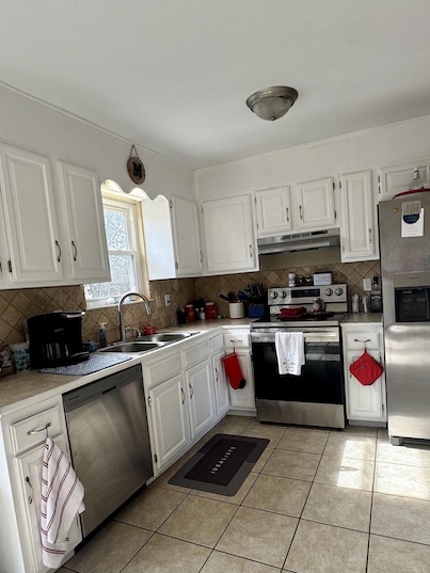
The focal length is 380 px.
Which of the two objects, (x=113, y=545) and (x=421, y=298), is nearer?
(x=113, y=545)

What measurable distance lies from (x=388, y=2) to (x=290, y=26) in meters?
0.42

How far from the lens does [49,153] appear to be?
93.9 inches

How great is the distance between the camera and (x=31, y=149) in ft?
7.43

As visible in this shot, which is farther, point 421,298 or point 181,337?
point 181,337

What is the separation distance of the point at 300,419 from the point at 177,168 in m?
2.58

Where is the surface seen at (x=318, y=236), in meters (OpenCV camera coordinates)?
(0.93, -0.43, 3.40)

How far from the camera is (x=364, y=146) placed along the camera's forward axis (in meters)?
3.25

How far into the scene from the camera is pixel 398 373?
267 centimetres

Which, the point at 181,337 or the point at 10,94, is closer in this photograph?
the point at 10,94

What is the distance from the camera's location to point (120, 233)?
345 cm

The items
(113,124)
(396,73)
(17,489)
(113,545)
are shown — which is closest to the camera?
(17,489)

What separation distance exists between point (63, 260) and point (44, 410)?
0.98 m

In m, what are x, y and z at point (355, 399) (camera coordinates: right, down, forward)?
(1.16, 0.94, 3.01)

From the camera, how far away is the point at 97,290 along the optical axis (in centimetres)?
305

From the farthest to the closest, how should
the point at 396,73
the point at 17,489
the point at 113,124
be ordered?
the point at 113,124 → the point at 396,73 → the point at 17,489

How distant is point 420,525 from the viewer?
1841mm

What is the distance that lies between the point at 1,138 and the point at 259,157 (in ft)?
7.42

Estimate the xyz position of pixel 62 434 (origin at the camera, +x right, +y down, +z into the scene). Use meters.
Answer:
(-0.74, 0.73, 1.82)

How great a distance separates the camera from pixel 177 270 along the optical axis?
11.5 feet

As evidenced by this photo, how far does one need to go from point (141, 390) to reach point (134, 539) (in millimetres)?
821

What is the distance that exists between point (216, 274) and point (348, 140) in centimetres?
173

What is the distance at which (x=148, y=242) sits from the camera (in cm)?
362
